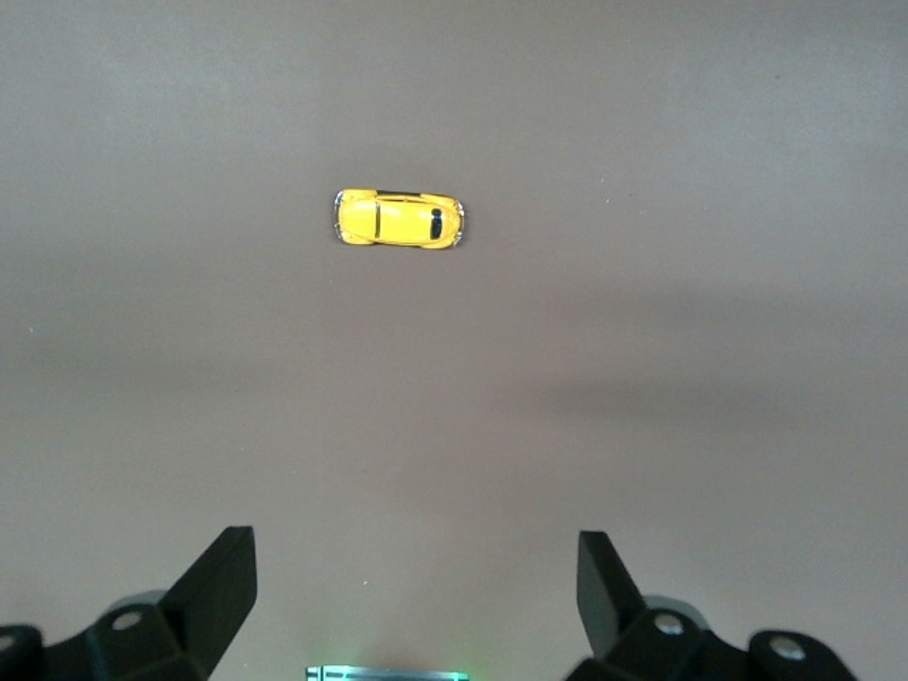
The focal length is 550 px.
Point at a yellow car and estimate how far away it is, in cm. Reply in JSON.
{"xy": [371, 216], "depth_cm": 46.2}
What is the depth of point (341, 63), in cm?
45.4
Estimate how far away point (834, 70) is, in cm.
45.1
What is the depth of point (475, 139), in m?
0.47
